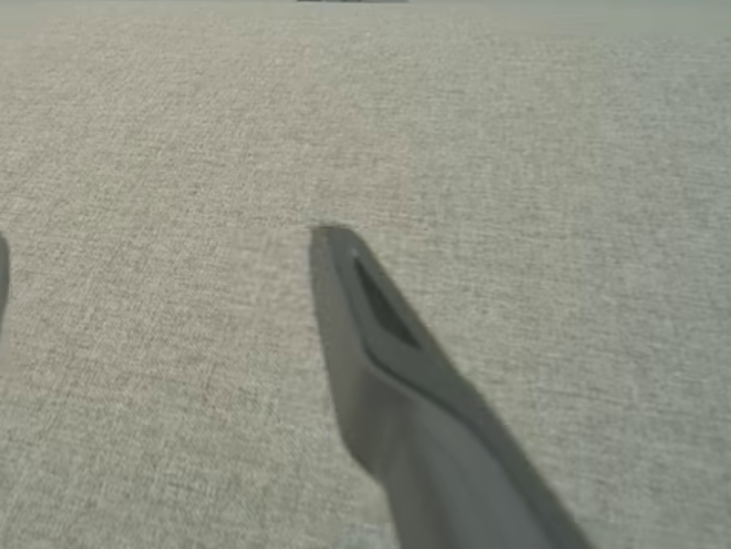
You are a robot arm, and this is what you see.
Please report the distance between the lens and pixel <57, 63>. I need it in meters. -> 0.300 meters
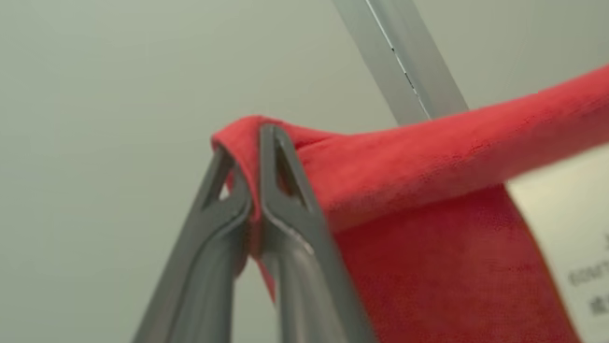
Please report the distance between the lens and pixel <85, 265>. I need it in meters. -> 0.449 meters
